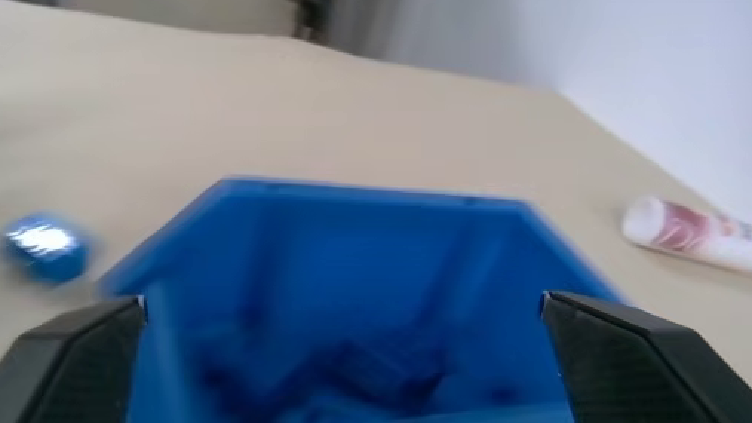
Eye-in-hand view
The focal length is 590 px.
(1) Would a 0.85 inches gap between the fingers be too small for the small blue block at x=45, y=244? (yes/no)
Solution: Yes
(2) Toward the small blue block at x=45, y=244: must the blue bin at x=337, y=328 shift left or right in the frame?
Solution: left
(3) Looking from the small blue block at x=45, y=244 in the image, is the blue bin at x=337, y=328 up or down?
Solution: down
